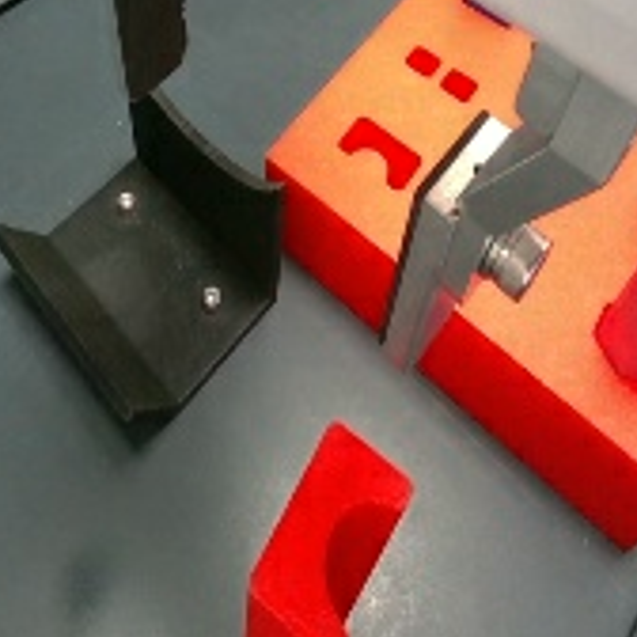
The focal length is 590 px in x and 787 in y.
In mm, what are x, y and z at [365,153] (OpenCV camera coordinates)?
(25, -69, 331)

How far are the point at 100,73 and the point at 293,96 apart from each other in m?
0.140

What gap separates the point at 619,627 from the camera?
0.293 metres

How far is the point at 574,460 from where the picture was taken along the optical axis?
297 mm

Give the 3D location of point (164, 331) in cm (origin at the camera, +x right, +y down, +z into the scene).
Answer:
(-8.5, 0.6, 31.9)

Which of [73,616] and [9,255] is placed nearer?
[73,616]

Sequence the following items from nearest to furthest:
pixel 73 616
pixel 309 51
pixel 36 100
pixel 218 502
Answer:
pixel 73 616 → pixel 218 502 → pixel 36 100 → pixel 309 51

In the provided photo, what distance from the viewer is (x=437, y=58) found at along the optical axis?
374 millimetres

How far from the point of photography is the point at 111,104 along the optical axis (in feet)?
1.298

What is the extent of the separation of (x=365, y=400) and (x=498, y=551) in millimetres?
84

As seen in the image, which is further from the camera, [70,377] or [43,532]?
[70,377]

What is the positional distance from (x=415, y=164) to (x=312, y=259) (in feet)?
0.229

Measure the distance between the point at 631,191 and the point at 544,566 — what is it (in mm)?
159

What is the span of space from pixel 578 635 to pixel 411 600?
0.248ft

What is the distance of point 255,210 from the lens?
30.4 cm

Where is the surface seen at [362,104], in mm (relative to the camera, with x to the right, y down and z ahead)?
(25, -94, 348)

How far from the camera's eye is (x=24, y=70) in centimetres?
40.1

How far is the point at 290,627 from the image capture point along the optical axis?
0.430ft

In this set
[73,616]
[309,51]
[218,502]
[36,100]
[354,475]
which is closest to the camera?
[354,475]

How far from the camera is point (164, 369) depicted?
30.9cm

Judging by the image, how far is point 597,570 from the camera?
0.303 metres

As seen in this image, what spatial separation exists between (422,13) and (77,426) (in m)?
0.287

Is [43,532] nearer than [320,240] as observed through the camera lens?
Yes
